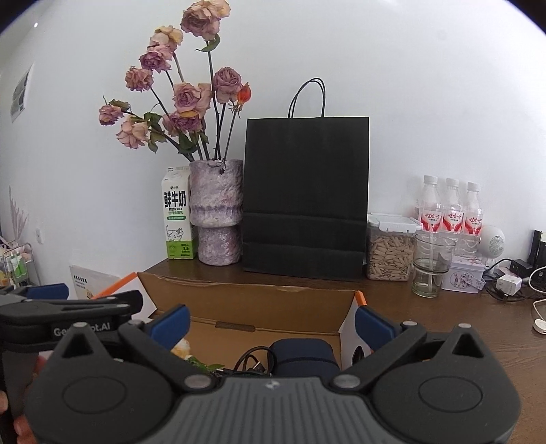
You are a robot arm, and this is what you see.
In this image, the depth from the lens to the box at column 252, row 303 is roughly 13.1 inches.
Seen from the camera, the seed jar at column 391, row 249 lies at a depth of 18.5 inches.
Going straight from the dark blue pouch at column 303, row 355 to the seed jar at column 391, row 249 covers 13.0 inches.
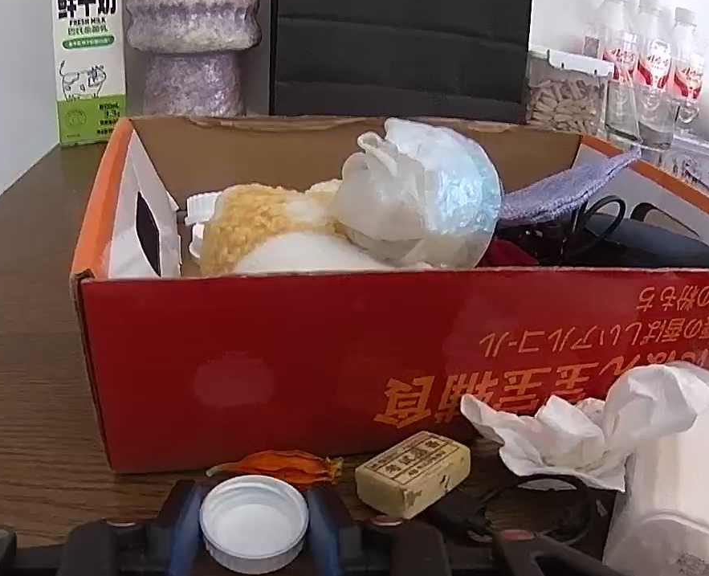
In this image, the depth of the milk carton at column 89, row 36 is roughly 20.2 inches.
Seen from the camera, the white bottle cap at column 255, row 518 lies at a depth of 5.0 inches.
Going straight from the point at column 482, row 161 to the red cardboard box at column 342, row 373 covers 4.3 inches.
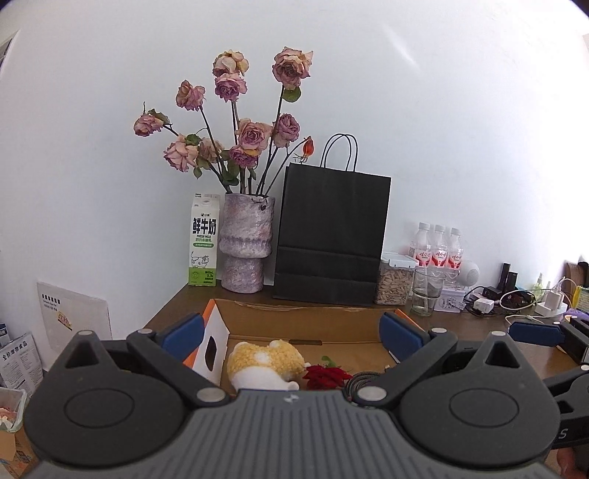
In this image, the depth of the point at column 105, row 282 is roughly 30.4 inches.
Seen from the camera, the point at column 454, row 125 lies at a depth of 27.7 inches.
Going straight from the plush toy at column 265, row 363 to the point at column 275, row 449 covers 11.1 inches.
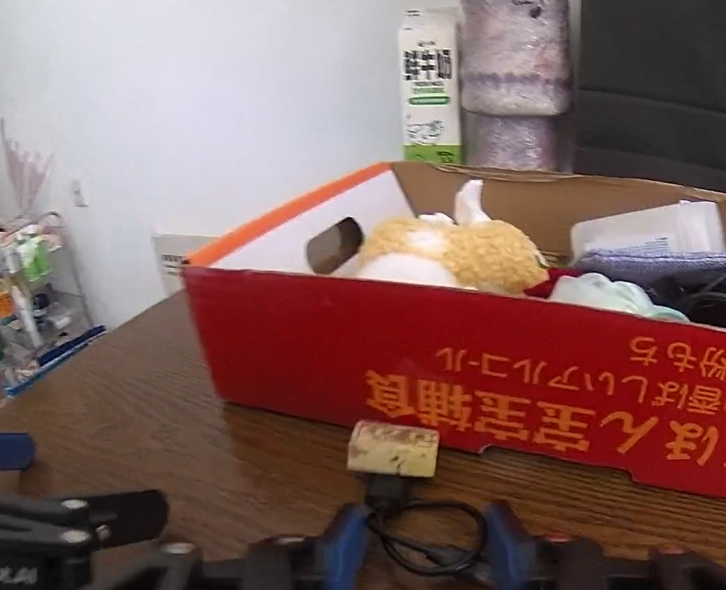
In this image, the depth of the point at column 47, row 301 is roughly 67.3 inches.
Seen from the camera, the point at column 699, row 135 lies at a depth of 17.1 inches.
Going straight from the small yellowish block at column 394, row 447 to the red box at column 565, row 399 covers 2.4 inches.
